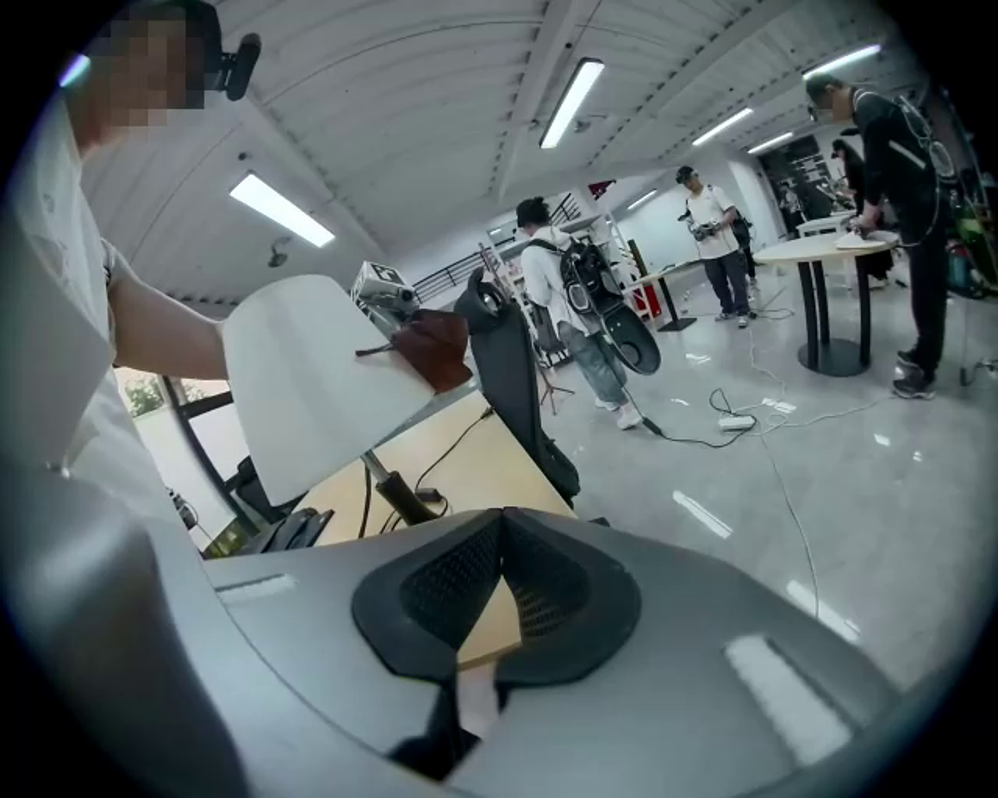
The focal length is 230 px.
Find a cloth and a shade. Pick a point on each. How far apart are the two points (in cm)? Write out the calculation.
Cloth: pixel (434, 346), depth ≈ 23.0 cm
Shade: pixel (304, 384), depth ≈ 14.7 cm
Offset in the image plane ≈ 8.9 cm
Depth offset = 23.0 − 14.7 = 8.3 cm
Distance = √(offset in the image plane² + depth offset²) = √(8.9² + 8.3²) = 12.2 cm
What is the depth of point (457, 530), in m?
0.088
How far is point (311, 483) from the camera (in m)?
0.136
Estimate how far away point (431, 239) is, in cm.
316.5
